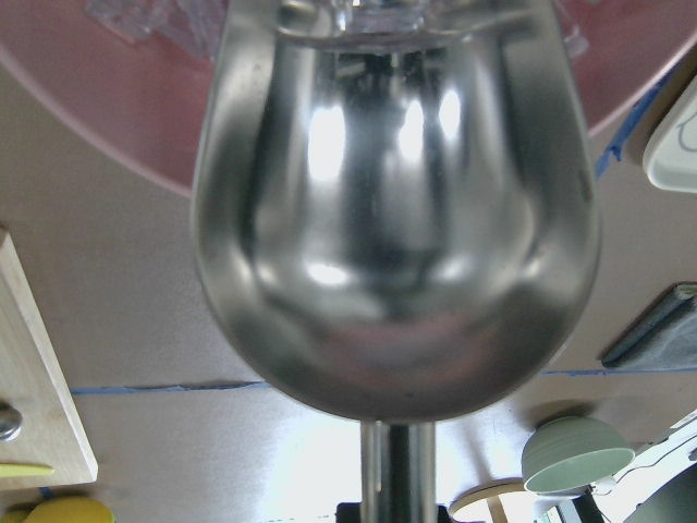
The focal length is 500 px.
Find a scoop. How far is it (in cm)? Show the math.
Pixel: (395, 215)
Edge pixels: (193, 211), (597, 211)
Size in the image = 597 - 193 = 404 px
True size ≈ 9.2 cm
Depth = focal length × true size / size in the image = 500 × 9.2 / 404 = 11.4 cm
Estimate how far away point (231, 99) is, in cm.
11.5
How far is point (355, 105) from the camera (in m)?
0.112
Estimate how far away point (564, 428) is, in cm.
58.5
